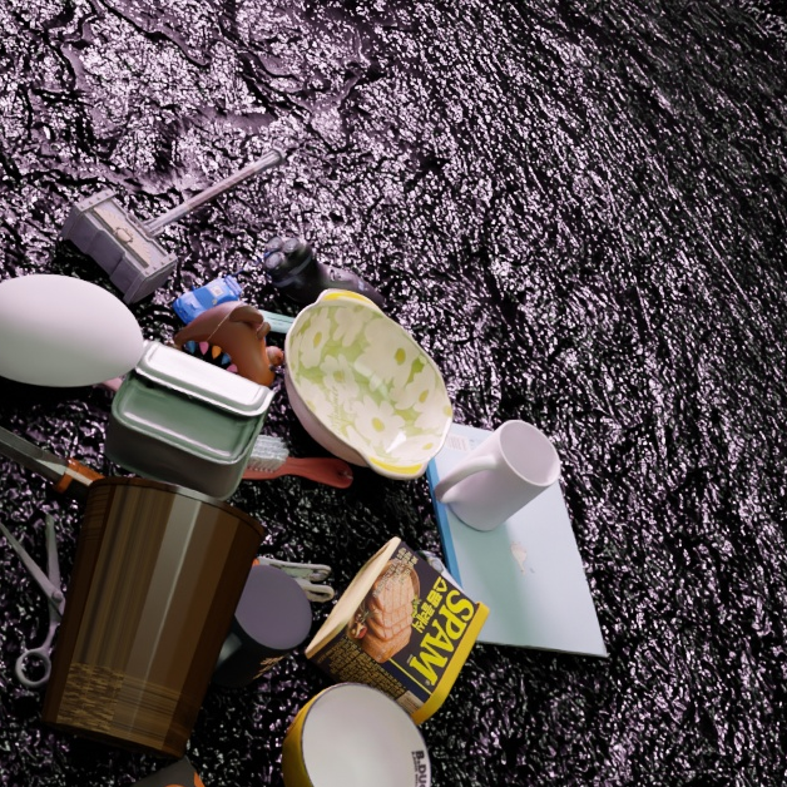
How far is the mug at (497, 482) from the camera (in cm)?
111.4
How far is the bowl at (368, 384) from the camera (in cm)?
112.0
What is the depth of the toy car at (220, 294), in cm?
110.4
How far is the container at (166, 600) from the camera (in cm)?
80.9
